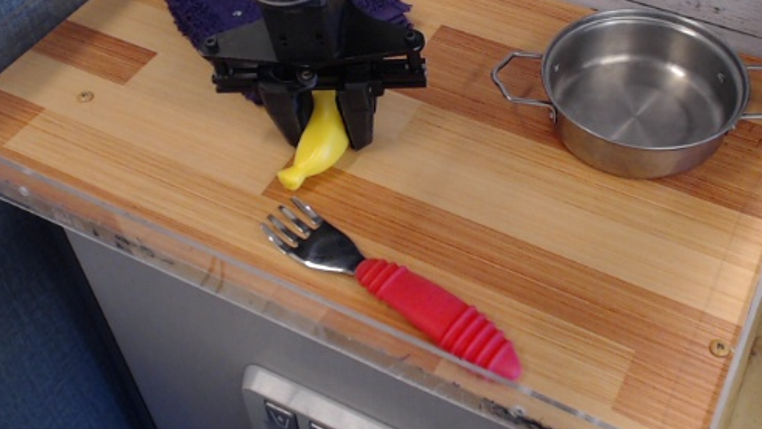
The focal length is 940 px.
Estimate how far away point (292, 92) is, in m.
0.44
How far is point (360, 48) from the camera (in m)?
0.42
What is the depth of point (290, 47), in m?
0.41
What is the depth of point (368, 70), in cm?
43.2
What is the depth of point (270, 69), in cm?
43.5
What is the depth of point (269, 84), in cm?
43.3
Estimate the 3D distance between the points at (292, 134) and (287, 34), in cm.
6.8
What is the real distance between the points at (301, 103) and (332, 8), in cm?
6.7
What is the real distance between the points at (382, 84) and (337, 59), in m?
0.03
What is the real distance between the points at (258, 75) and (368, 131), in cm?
5.9
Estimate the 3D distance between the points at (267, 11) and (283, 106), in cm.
5.9
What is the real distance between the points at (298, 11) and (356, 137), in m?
0.09
